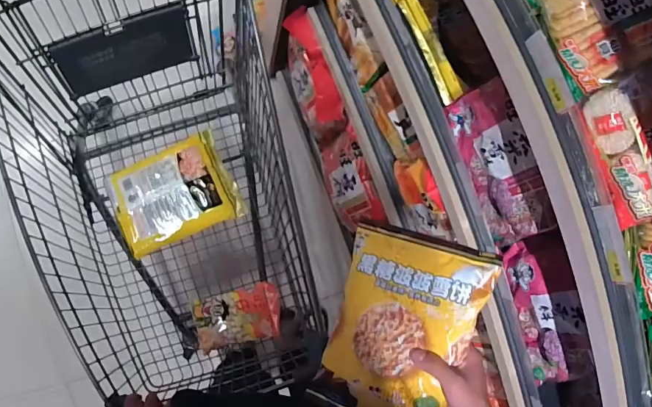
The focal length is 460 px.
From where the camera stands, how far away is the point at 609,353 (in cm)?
45.0

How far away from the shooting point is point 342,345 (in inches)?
21.34

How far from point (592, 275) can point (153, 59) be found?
31.22 inches

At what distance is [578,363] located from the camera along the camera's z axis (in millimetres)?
611

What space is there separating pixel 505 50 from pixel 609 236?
0.25 metres

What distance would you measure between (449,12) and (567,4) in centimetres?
32.5

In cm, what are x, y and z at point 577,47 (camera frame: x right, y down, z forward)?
(27.0, -15.9, 40.8)

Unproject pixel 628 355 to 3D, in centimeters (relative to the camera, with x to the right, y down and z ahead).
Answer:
(37.5, 19.6, 44.7)

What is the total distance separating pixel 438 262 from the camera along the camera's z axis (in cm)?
51.4

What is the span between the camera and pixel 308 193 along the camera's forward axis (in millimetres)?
1420

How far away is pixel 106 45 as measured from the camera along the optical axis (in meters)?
0.70

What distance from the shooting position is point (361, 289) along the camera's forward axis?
54.3cm

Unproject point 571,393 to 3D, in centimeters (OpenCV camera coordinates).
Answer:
(45.1, 35.6, 69.2)

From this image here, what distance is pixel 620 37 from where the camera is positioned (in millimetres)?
377

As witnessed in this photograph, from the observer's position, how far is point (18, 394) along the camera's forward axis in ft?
6.21

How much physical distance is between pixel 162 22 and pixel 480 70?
22.06 inches
